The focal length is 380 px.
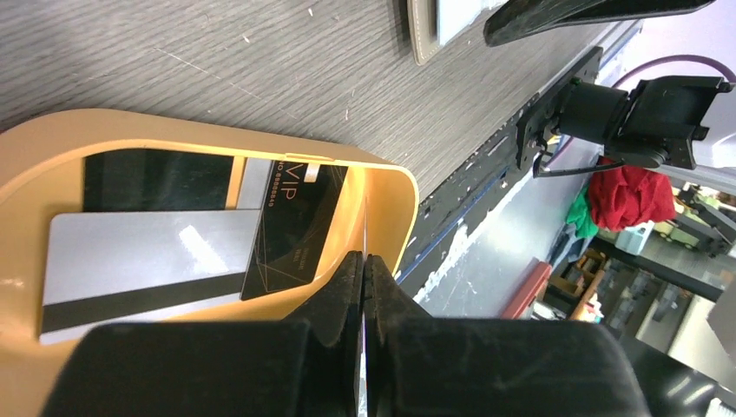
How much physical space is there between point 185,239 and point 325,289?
9.3 centimetres

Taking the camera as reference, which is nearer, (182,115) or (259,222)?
(182,115)

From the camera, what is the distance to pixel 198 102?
0.148 m

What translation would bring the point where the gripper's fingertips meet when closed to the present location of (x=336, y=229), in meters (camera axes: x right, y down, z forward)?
(-0.017, -0.006, 0.088)

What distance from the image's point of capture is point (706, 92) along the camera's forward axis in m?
0.345

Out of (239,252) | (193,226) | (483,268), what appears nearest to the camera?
(193,226)

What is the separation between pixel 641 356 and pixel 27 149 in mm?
4505

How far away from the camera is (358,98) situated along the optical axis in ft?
0.693

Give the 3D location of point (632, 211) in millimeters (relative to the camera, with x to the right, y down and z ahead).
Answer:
(554, 1, 777)

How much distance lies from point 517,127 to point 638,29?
39.5cm

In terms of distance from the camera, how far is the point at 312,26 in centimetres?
17.1

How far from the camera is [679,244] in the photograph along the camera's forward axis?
432.6cm

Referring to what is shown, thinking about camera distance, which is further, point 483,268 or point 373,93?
point 483,268

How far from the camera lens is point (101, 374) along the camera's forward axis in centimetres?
3.1

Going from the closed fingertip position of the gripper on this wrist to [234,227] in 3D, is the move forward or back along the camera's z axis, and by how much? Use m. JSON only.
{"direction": "forward", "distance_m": 0.029}

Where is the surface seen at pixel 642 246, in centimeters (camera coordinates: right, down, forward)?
(315.9, 40.3, 426.1)

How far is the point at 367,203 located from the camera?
241 mm

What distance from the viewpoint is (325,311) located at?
3.28 inches

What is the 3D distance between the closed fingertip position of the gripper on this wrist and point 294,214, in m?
0.069

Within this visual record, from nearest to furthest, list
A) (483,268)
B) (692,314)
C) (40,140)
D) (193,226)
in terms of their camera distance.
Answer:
1. (40,140)
2. (193,226)
3. (483,268)
4. (692,314)

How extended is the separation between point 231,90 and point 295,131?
0.133ft

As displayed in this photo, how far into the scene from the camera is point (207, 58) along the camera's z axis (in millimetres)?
143

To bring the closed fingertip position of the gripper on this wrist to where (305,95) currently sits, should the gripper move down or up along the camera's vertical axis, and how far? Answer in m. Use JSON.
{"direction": "up", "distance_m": 0.075}

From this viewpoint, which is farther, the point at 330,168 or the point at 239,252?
the point at 330,168

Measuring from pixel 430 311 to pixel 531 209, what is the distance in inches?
9.83

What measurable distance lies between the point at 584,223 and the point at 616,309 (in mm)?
4415

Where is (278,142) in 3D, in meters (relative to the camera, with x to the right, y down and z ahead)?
(-0.037, -0.028, 0.154)
